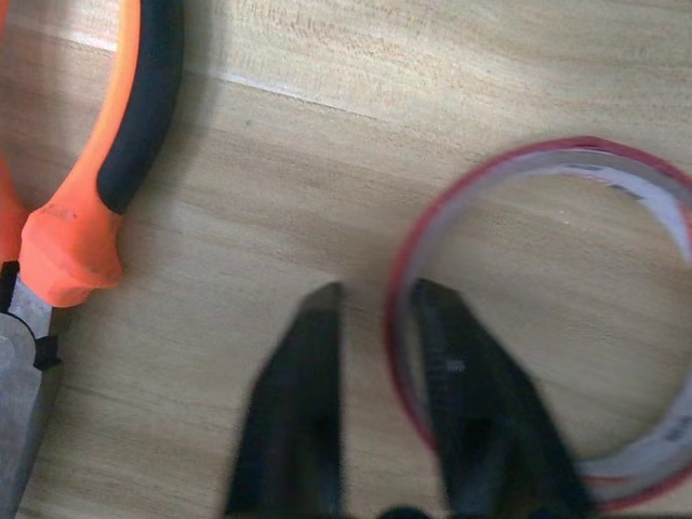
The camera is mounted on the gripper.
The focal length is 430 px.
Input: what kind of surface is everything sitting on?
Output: it's all on a light wood-grain surface.
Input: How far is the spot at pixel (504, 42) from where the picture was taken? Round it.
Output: 4 inches
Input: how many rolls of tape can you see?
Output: there is one roll of tape.
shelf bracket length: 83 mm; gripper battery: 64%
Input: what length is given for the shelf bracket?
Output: the shelf bracket's length is given as 83 mm.
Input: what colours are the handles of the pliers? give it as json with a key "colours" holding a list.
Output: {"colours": ["orange", "black"]}
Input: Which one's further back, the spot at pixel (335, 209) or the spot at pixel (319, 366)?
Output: the spot at pixel (335, 209)
